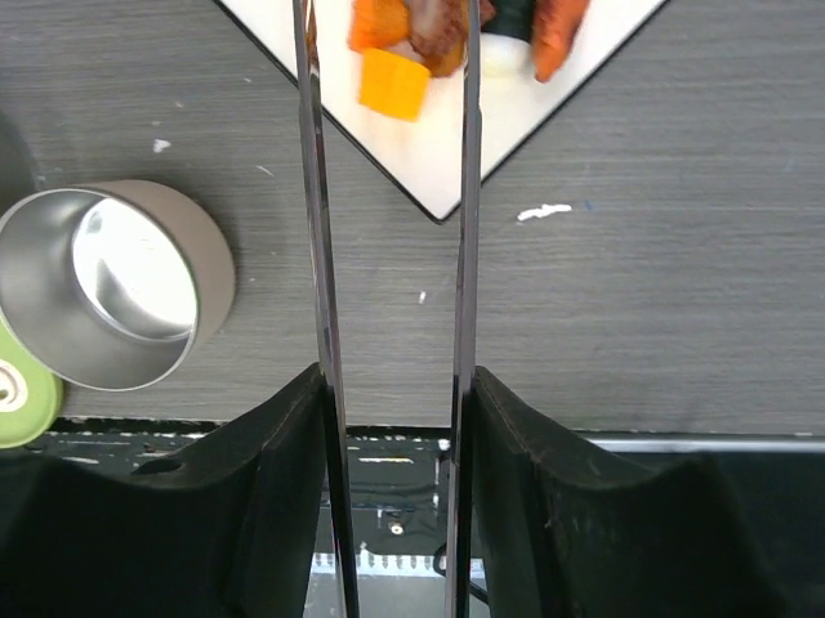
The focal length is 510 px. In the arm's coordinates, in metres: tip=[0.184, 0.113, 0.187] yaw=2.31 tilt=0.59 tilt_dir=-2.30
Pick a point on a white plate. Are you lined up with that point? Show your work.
White plate: pixel (419, 153)
Where the gripper would land: (422, 262)
Offset right in the image ≈ -0.001 m
Offset up in the image ≈ 0.064 m
Image right, in the arm's axes = (cos(yaw), sin(yaw)) = (cos(2.31), sin(2.31)) = (-0.674, 0.739)
Image up, in the arm's axes = (-sin(yaw), cos(yaw)) = (-0.739, -0.674)
Move = offset right * image right + offset up * image up = -0.001 * (-0.674, 0.739) + 0.064 * (-0.739, -0.674) = (-0.047, -0.044) m
Goal = tip + move = (0.184, 0.113) + (-0.047, -0.044) = (0.137, 0.069) m
Distance to move = sqrt((-0.047)^2 + (-0.044)^2) = 0.064 m
Lined up (within 0.02 m)? 0.064 >= 0.02, so no
